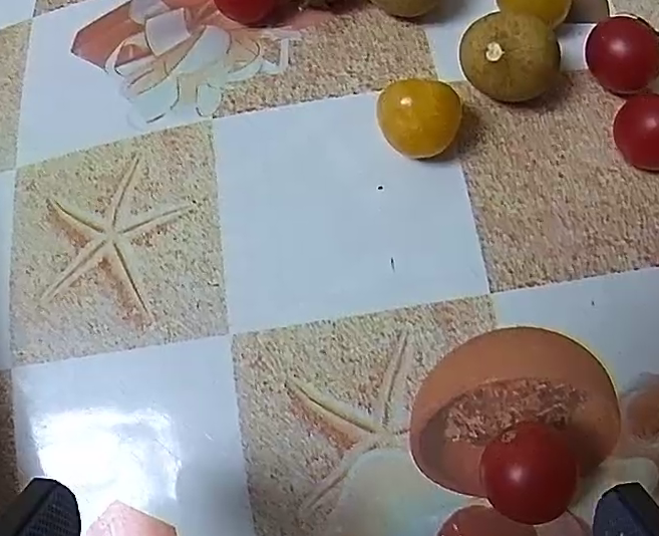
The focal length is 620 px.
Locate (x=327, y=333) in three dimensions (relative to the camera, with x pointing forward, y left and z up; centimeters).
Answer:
(15.2, 0.0, -1.6)

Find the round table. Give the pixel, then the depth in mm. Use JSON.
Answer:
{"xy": [328, 224], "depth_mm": 161}

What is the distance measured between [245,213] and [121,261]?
0.037m

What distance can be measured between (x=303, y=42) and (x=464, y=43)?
0.051 m

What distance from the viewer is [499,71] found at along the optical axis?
0.150 m

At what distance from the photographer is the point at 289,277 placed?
157 millimetres

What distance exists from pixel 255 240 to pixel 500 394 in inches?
2.90

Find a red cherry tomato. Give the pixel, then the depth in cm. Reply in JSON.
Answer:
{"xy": [529, 472], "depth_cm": 12.1}

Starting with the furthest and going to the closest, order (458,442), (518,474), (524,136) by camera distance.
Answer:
(524,136) → (458,442) → (518,474)

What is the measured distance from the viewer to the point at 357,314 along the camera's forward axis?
0.153m

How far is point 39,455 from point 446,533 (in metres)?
0.109

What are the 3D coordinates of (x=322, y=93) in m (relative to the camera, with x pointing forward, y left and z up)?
(0.173, 0.002, 0.050)

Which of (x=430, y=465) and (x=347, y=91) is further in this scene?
(x=347, y=91)

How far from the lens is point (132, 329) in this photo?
6.18 inches

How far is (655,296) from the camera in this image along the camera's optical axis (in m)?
0.147

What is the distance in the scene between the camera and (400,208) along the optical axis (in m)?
0.160

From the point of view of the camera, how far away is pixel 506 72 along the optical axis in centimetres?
15.0

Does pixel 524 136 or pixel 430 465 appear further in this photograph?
pixel 524 136

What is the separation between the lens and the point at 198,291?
0.520 feet
